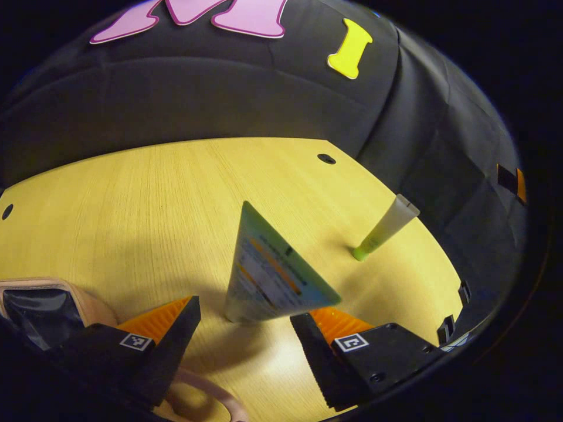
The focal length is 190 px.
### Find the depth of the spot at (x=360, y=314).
0.202 m.

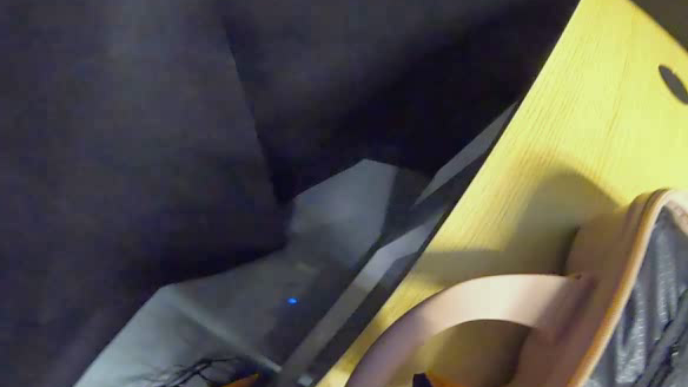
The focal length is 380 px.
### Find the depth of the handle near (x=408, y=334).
0.127 m.

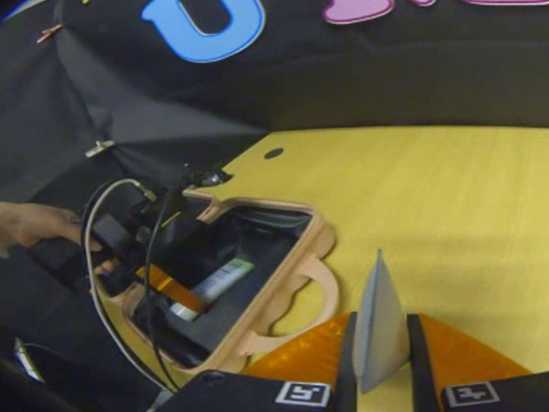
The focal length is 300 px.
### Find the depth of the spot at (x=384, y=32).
0.393 m.

